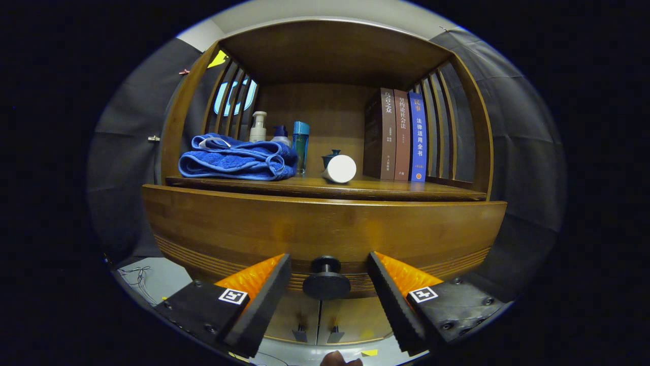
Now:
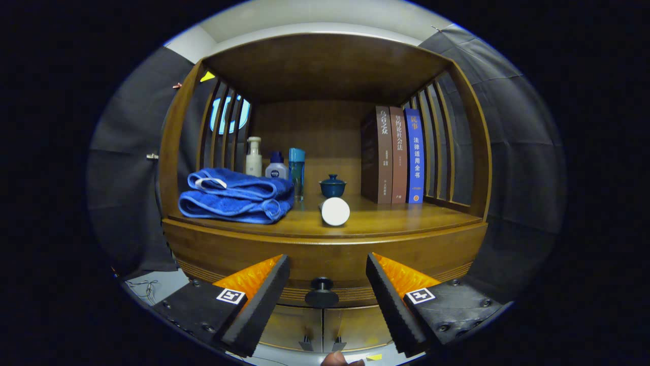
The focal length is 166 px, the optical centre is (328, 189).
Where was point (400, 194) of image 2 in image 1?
[403, 171]
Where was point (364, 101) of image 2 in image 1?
[369, 87]
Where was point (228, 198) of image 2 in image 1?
[231, 155]
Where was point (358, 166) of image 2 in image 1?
[361, 146]
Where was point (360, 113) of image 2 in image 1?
[364, 97]
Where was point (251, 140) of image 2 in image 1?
[256, 114]
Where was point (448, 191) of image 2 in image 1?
[450, 169]
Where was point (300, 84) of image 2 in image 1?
[308, 66]
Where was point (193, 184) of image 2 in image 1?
[196, 145]
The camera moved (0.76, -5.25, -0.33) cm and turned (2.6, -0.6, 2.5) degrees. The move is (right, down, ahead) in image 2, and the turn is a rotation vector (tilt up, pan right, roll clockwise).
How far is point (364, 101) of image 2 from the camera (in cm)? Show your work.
In image 1: (369, 87)
Lens distortion: too large to triangulate
Estimated depth ~ 48.9 cm
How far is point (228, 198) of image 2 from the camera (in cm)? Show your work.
In image 1: (231, 155)
Lens distortion: too large to triangulate
Estimated depth ~ 20.2 cm
